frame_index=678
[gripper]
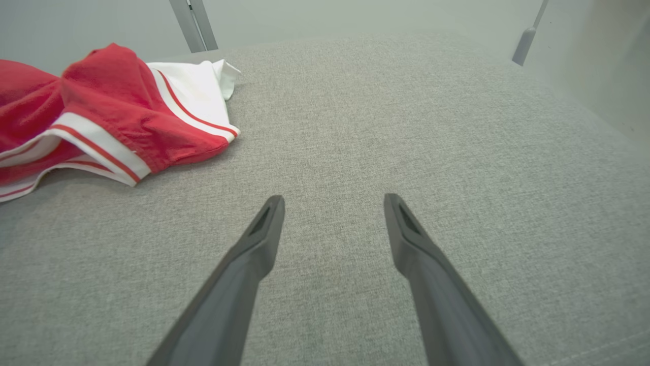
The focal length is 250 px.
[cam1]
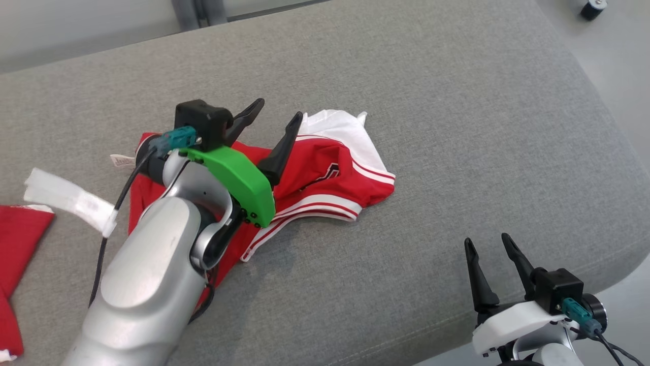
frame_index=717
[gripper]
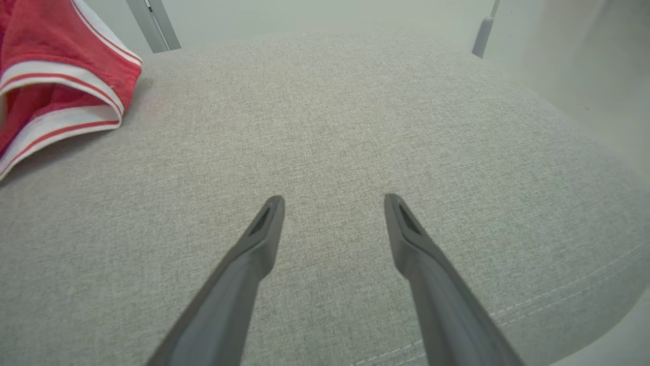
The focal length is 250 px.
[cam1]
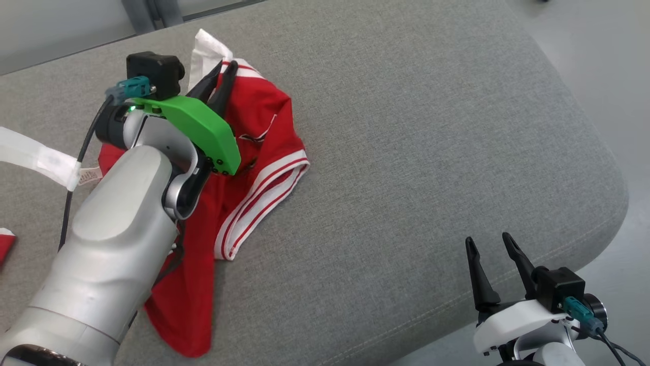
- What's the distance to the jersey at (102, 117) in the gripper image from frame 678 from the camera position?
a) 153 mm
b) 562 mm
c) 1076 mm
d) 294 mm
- a
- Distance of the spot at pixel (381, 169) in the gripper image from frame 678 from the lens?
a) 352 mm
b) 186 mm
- b
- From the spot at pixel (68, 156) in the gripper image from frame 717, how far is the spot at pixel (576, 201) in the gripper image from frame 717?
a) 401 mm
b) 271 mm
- a
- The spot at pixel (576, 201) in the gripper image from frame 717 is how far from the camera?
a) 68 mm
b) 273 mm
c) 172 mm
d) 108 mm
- c
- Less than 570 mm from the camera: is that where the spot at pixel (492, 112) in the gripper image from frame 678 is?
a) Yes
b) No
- a
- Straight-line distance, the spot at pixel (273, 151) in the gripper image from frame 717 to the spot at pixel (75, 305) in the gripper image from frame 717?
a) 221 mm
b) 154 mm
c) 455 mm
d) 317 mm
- b
